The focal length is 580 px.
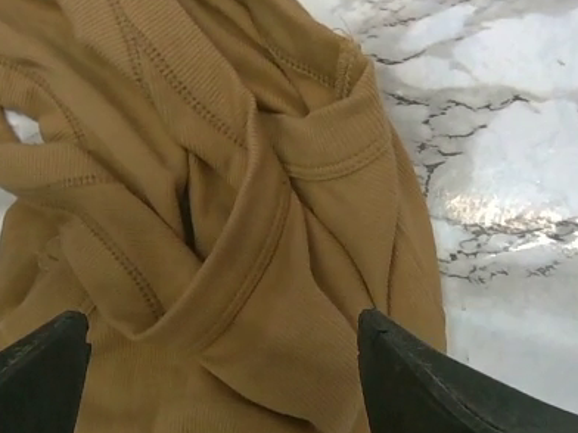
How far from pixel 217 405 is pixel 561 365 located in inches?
5.05

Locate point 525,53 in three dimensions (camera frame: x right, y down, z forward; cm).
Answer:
(8.7, -6.0, 22.4)

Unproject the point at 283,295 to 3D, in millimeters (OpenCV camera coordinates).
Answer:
(-2, 28, 203)

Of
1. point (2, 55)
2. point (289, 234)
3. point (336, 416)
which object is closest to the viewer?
point (336, 416)

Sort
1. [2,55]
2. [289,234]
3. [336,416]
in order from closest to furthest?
1. [336,416]
2. [289,234]
3. [2,55]

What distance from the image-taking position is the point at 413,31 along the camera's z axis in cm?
23.1

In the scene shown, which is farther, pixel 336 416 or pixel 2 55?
pixel 2 55

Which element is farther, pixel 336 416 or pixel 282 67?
pixel 282 67

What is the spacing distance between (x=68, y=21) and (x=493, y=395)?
0.218 meters

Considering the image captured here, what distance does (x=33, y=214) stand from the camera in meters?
0.240

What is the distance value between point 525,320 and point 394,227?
0.209ft

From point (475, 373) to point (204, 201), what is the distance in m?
0.147

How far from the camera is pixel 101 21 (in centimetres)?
21.6

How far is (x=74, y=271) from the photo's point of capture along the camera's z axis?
224 millimetres

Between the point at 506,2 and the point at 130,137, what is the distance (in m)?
0.150

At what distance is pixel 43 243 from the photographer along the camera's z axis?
0.782ft

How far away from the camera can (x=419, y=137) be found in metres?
0.229

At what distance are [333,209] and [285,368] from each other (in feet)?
0.193

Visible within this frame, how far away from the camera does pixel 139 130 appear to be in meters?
0.228

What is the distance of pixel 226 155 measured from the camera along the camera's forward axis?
0.742 feet

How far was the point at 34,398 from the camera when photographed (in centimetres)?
10.8

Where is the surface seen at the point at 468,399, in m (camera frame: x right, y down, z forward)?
(0.027, 0.028, 0.088)

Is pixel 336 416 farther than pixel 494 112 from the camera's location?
No
